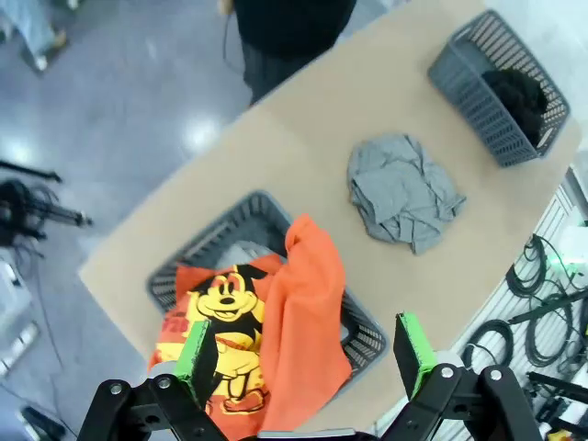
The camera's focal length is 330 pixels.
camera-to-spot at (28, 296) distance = 129cm
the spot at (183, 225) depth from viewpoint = 57cm
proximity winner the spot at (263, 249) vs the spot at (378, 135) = the spot at (263, 249)
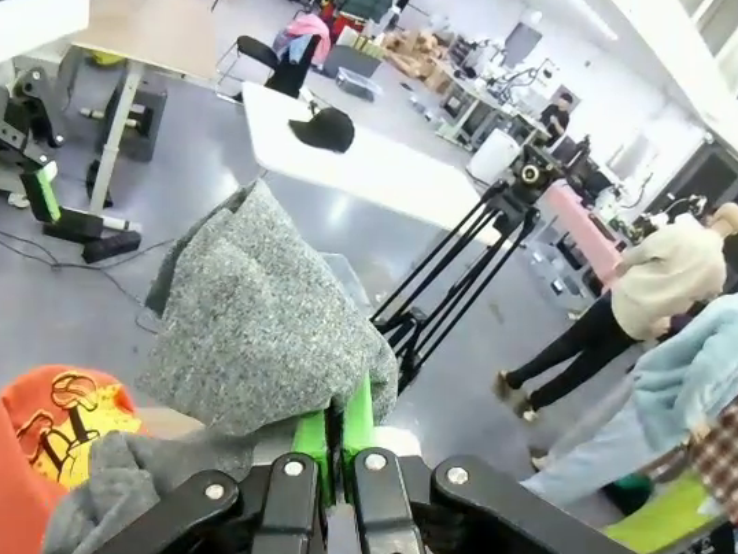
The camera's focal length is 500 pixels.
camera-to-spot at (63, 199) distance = 201cm
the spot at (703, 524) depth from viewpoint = 150cm
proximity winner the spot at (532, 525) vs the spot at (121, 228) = the spot at (532, 525)
